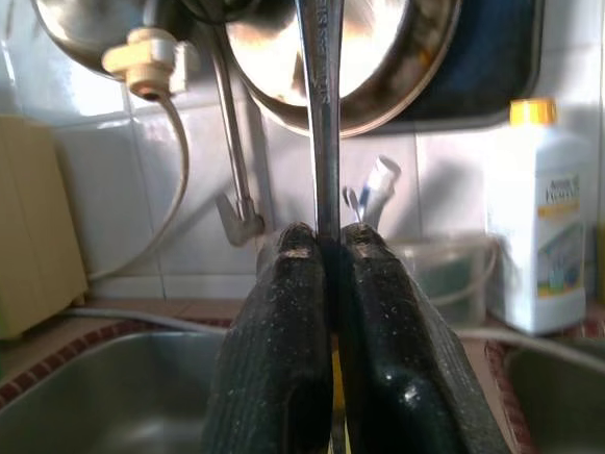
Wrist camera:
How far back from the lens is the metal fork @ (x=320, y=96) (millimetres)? The camera is 85 millimetres from the metal fork @ (x=320, y=96).
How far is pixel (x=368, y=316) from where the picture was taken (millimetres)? 65 millimetres, roughly.
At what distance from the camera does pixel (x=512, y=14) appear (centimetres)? Around 39.1 centimetres.
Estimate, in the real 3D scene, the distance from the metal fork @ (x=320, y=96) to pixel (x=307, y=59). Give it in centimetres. Around 0.8 centimetres, point to point.
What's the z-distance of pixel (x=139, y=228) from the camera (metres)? Its depth is about 0.608 metres.
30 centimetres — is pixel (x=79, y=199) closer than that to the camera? No.
